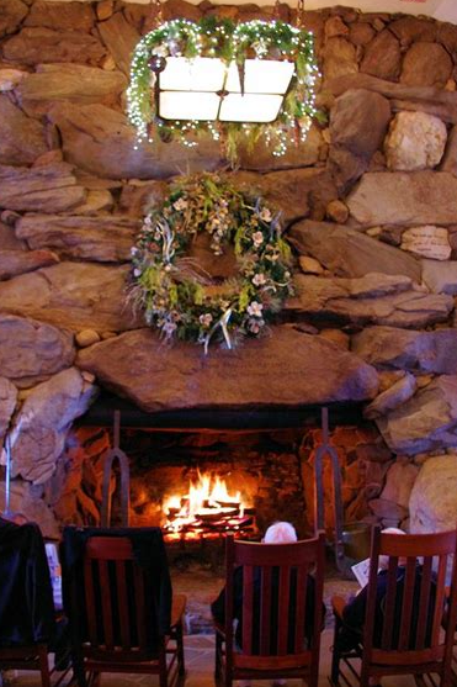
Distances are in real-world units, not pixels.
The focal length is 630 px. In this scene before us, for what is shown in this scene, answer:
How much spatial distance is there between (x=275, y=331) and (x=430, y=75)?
7.36 ft

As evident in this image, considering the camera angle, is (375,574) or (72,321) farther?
(72,321)

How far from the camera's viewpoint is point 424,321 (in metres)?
4.27

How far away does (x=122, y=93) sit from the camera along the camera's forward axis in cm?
441

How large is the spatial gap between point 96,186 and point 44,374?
1337 mm

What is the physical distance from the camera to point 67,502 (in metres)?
4.27

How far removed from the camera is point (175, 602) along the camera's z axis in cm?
282

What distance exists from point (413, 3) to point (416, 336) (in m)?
2.40

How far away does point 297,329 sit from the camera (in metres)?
4.23

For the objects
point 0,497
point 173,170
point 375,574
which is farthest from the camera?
point 173,170

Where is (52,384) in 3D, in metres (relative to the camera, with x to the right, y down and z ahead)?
(-1.08, 0.25, 3.86)

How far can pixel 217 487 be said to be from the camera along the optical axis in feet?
16.7

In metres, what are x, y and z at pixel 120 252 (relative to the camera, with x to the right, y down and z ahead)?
(-0.71, -0.60, 4.15)

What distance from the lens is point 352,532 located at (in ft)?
14.2

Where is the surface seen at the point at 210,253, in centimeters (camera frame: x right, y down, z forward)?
(-12, -59, 414)

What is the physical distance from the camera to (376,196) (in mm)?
4437

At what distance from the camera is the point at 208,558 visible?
4774 millimetres

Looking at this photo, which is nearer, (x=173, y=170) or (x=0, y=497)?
(x=0, y=497)

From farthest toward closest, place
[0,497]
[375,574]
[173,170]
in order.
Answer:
[173,170] > [0,497] > [375,574]

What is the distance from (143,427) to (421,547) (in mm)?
2199

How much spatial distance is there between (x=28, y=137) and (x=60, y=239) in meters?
0.79

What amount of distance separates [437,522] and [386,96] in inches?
116
